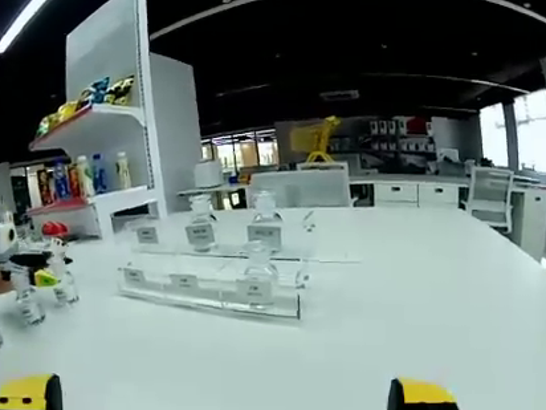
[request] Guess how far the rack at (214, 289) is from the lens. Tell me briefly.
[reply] The rack at (214, 289) sits about 0.378 m away.
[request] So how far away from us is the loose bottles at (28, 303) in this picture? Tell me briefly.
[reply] Roughly 0.300 m from the viewpoint.
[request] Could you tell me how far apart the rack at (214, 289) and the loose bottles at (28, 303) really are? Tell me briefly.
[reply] Just about 0.318 m.
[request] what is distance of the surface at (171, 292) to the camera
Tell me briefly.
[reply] I'd estimate 0.405 m.
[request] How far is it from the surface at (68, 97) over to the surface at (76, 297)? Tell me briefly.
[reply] My estimate is 1.587 m.
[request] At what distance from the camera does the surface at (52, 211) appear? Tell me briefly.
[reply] I'd say 0.999 m.
